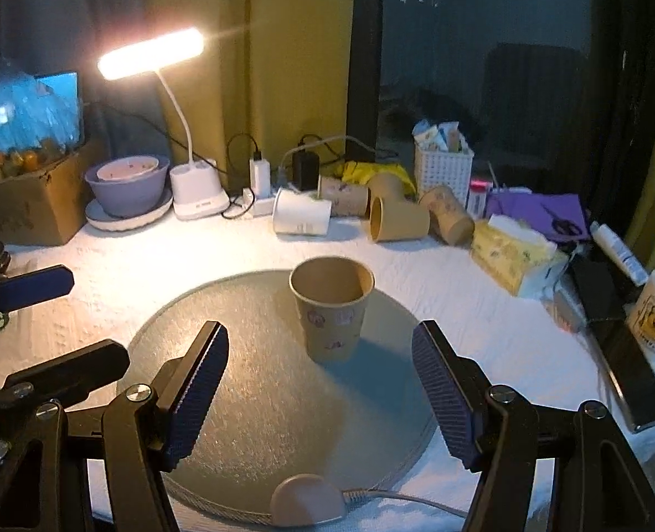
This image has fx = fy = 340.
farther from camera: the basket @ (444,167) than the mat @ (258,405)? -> yep
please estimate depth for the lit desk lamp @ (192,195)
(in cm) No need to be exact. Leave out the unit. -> 59
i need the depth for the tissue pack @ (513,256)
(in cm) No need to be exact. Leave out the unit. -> 40
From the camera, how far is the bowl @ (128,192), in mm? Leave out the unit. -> 500
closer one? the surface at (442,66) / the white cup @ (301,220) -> white cup @ (301,220)
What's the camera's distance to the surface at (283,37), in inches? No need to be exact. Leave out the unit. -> 19
